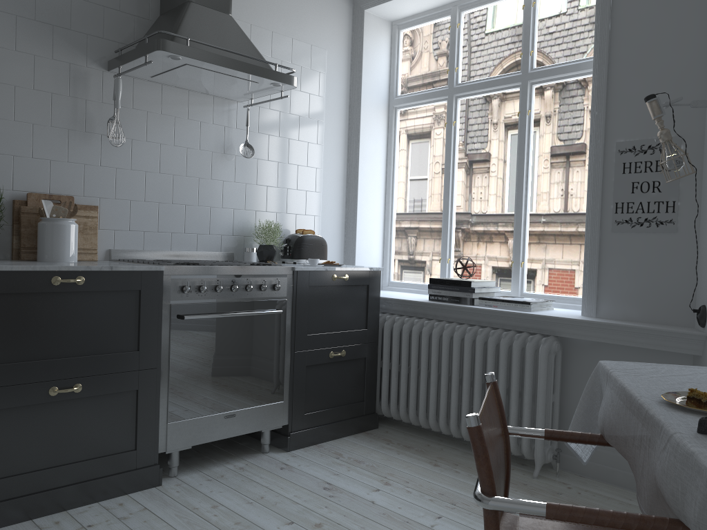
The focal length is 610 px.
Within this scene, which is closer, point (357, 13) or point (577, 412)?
point (577, 412)

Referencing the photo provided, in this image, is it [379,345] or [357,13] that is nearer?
[379,345]

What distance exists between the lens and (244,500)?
274 cm

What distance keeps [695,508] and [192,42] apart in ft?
9.59

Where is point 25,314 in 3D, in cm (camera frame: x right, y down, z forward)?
(-131, 20, 245)

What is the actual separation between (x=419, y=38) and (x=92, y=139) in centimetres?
247

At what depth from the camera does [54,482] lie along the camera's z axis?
2548 millimetres

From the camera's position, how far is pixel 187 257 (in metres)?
3.59

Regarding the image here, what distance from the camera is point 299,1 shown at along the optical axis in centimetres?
412

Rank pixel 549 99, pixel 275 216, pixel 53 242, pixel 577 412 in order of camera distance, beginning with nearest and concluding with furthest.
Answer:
1. pixel 577 412
2. pixel 53 242
3. pixel 549 99
4. pixel 275 216

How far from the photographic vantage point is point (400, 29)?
460 cm

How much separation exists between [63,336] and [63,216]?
63 centimetres

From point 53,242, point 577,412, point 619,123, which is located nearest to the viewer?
point 577,412

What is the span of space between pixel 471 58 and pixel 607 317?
6.66ft

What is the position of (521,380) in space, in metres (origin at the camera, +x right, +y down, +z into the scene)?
(0.91, 0.62, 3.30)

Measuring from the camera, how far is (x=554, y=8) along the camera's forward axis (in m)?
3.74

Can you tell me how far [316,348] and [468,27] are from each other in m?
2.42

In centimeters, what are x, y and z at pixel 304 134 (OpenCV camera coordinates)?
(-33, -90, 420)

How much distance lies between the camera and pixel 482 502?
116 cm

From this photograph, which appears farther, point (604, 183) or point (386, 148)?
point (386, 148)

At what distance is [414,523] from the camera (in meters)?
2.58

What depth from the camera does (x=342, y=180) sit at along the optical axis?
446cm

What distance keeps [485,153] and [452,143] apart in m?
0.27
